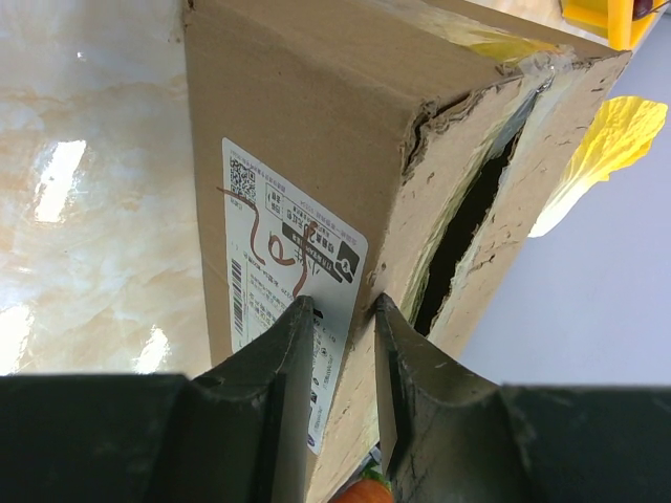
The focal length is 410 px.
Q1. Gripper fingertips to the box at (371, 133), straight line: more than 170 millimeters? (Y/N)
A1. N.

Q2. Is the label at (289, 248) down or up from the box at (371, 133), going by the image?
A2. Down.

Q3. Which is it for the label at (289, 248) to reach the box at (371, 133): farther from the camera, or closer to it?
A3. Closer.

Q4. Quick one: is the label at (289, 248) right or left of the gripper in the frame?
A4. Left.

